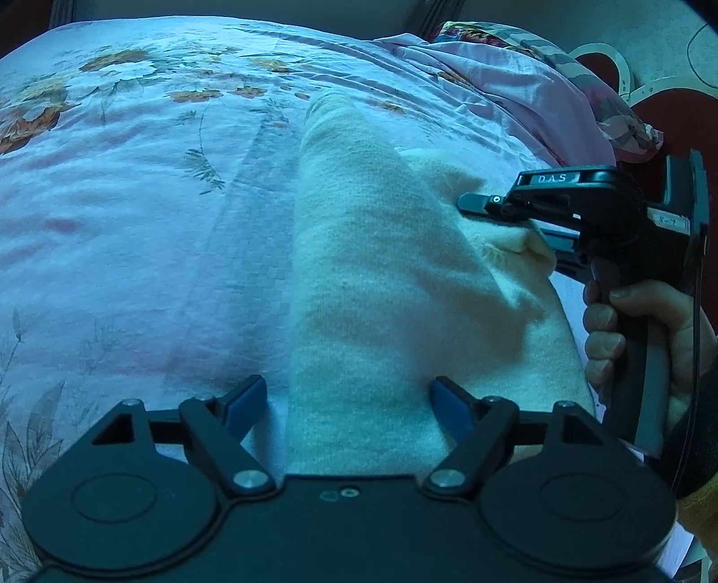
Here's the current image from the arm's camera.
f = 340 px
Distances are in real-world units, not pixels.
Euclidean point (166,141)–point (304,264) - 7 inches.
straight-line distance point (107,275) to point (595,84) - 41 inches.
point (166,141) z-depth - 9 inches.
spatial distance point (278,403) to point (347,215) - 4 inches.
